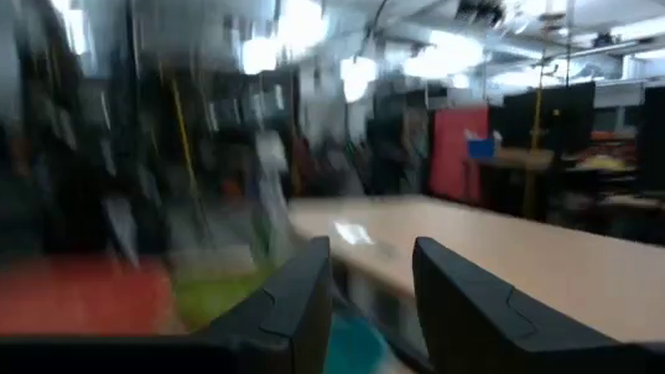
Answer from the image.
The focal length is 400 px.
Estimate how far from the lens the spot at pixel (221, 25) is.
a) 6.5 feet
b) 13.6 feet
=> b)
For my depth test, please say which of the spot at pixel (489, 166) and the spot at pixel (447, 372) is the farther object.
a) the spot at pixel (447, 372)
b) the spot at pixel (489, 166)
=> b)
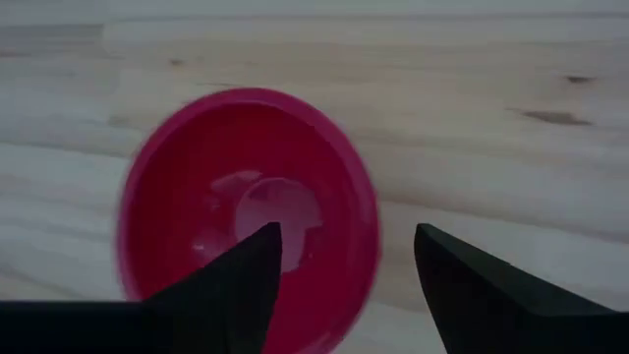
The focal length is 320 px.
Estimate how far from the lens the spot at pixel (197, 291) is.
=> 0.2 feet.
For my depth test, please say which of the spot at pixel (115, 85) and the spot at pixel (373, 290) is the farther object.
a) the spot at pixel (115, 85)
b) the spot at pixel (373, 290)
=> a)
